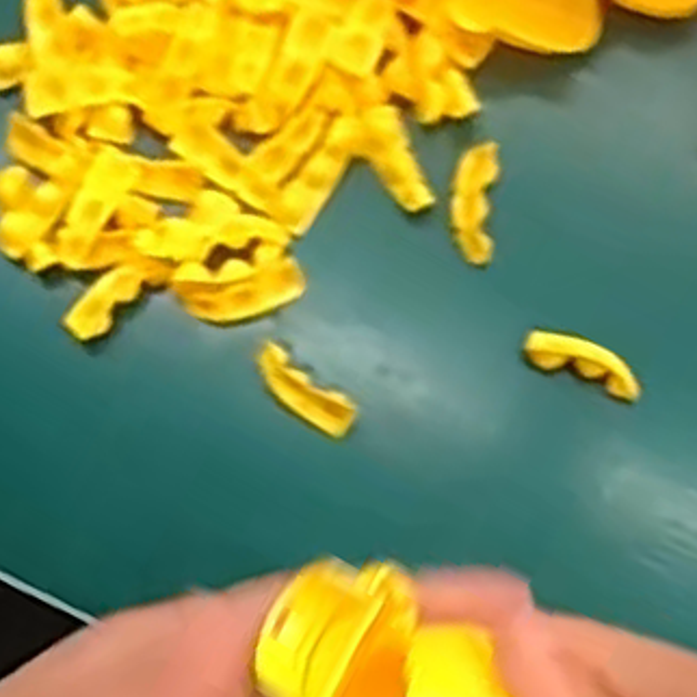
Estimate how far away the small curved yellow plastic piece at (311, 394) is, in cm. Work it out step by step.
Opposite edges: (256, 355), (351, 430)
Physical size ≈ 3.0 cm
Apparent size = √((351 - 256)² + (430 - 355)²) = 121 px
Focal length ≈ 1320 px
Depth = focal length · physical size / apparent size = 1320 · 3.0 / 121 = 32.7 cm
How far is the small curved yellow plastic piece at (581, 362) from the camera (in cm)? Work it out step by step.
Opposite edges: (523, 342), (641, 387)
Physical size ≈ 3.2 cm
Apparent size = √((641 - 523)² + (387 - 342)²) = 126 px
Depth = focal length · physical size / apparent size = 1320 · 3.2 / 126 = 33.5 cm
